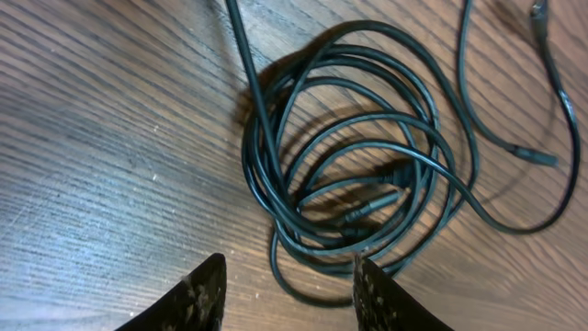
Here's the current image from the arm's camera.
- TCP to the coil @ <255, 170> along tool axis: 60 mm
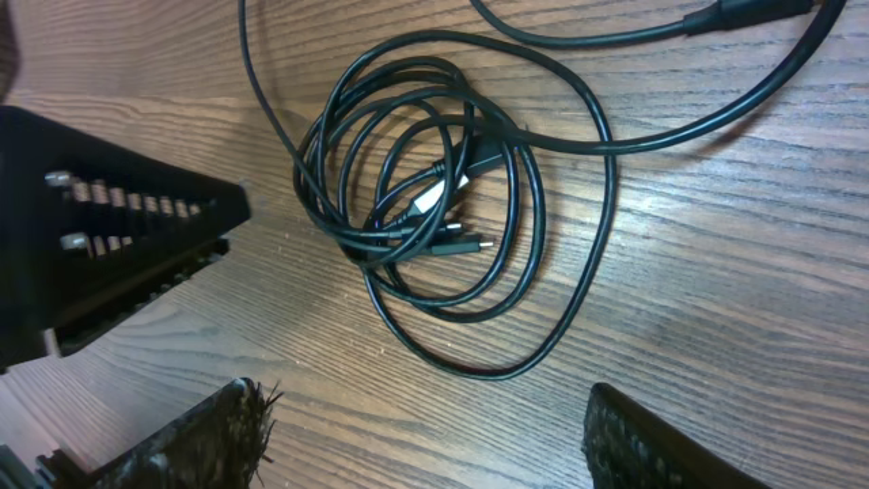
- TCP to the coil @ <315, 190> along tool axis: 171 mm
